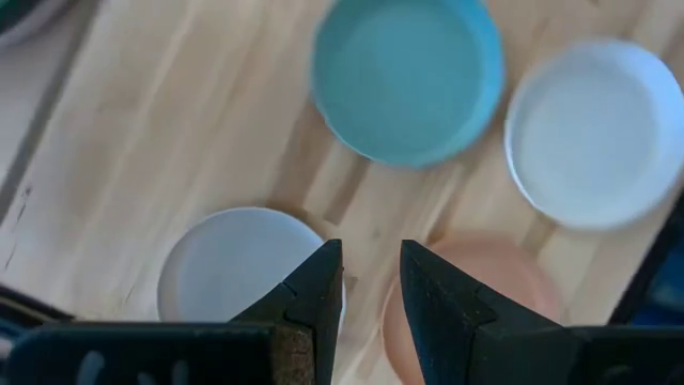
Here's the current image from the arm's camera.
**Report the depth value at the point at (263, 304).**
about 0.065 m

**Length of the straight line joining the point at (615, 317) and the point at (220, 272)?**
about 0.434 m

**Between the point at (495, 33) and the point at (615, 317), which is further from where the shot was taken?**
the point at (615, 317)

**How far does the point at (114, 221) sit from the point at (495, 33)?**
about 0.421 m

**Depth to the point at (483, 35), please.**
about 0.341 m

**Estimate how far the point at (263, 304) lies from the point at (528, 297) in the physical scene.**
about 0.390 m

